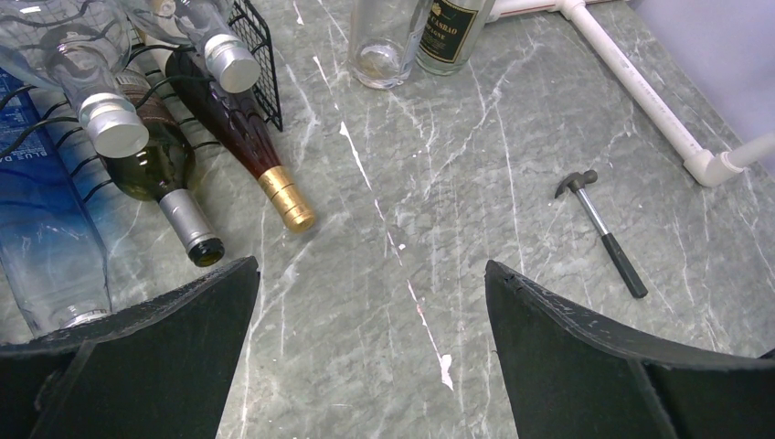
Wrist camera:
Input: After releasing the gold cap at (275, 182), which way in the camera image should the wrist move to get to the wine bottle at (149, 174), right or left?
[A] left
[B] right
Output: A
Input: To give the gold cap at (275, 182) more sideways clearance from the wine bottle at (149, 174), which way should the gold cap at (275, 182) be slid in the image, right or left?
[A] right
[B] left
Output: A
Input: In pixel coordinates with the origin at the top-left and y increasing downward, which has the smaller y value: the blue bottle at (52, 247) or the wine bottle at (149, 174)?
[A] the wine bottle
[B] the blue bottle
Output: A
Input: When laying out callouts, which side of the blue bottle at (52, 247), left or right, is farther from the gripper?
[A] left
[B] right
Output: A
